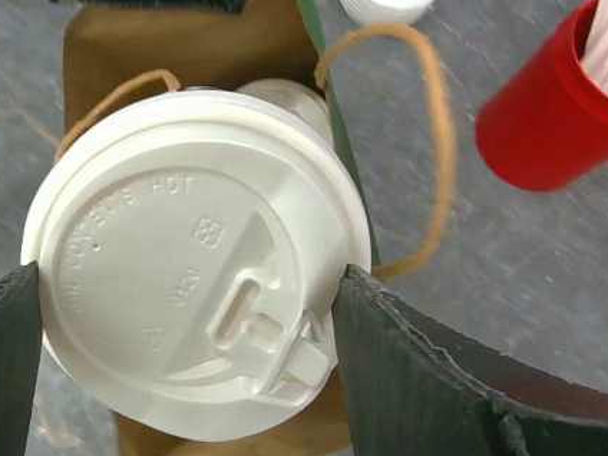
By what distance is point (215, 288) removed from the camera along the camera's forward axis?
146 millimetres

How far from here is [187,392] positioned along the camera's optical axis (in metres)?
0.154

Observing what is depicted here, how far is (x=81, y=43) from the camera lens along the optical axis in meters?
0.273

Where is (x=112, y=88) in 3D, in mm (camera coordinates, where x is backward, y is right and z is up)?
(-299, -96, 70)

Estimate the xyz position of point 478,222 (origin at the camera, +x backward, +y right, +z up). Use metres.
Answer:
(-0.588, 0.152, 0.005)

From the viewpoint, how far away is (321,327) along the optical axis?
150 millimetres

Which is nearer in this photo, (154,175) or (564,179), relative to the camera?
(154,175)

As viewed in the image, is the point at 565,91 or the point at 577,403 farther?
the point at 565,91

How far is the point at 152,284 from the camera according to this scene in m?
0.144

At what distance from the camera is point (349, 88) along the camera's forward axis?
1.974 feet

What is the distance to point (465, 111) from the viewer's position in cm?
61.7

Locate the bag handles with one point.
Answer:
(446,149)

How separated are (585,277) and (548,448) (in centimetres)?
57.5

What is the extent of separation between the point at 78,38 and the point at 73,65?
1.3cm

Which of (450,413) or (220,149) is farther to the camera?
(220,149)

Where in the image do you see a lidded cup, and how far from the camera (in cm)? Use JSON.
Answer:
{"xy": [201, 228], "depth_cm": 14.1}

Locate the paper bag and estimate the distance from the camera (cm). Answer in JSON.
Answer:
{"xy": [194, 42], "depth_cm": 30.6}

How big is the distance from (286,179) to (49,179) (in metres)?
0.055

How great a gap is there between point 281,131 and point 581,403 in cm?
8.5

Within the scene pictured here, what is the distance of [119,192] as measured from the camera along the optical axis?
135mm
